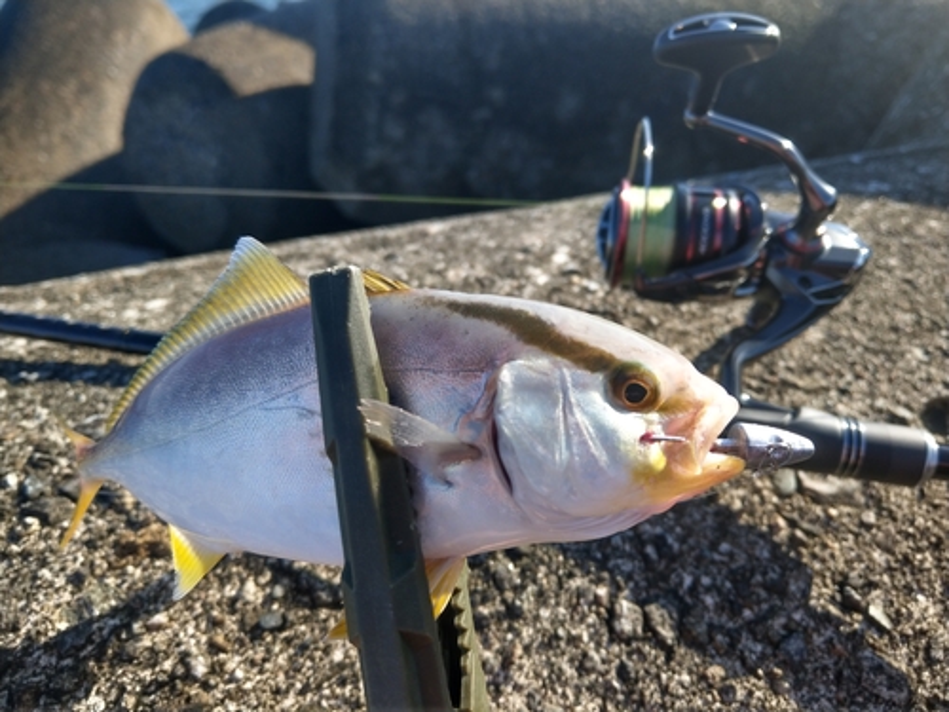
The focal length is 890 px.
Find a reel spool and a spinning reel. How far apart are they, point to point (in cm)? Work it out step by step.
Reel spool: at (678, 232), depth: about 33.9 cm
Spinning reel: at (729, 215), depth: about 34.0 cm
Difference across the image: about 2.1 cm
Depth difference = 34.0 - 33.9 = 0.1 cm
Straight-line distance = sqrt(difference across the image^2 + depth difference^2) = sqrt(2.1^2 + 0.1^2) = 2.1 cm
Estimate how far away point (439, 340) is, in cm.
21.9
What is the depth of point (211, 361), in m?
0.235
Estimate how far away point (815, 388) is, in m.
0.389
